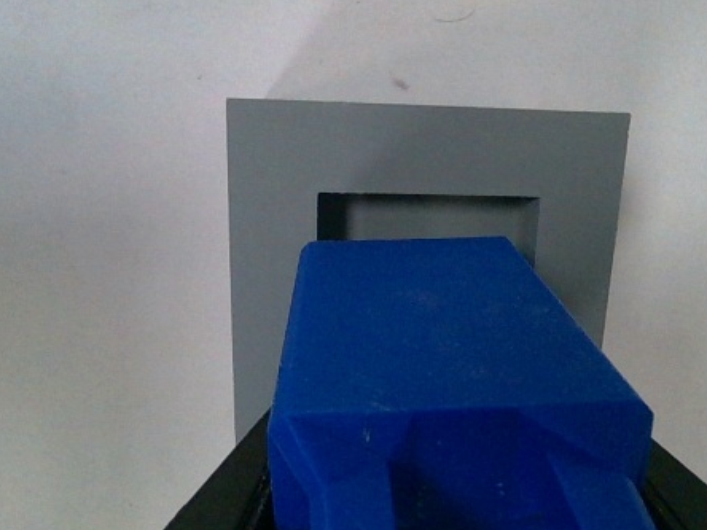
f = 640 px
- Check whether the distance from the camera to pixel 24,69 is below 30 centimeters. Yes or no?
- yes
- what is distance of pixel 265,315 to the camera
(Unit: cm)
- 14.8 centimeters
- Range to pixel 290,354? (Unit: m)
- 0.083 meters
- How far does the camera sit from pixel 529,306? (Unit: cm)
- 9.6 centimeters
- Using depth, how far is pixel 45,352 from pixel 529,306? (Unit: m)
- 0.189 meters
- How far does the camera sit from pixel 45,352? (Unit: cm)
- 22.5 centimeters
